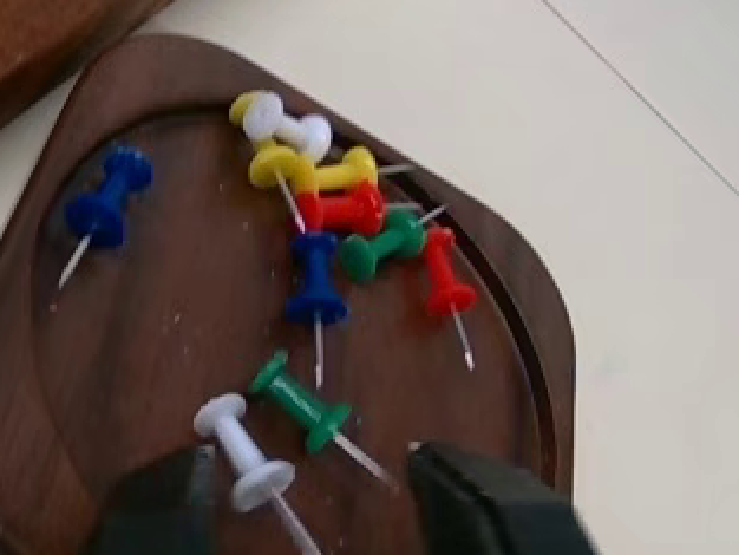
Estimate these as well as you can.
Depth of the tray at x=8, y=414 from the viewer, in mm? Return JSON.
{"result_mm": 101}

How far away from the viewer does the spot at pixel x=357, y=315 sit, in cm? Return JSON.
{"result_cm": 15.2}

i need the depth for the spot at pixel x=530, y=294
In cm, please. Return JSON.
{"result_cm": 18.0}

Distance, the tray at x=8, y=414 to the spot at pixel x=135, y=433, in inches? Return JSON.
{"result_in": 0.7}

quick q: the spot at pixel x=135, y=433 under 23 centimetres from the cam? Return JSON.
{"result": true}

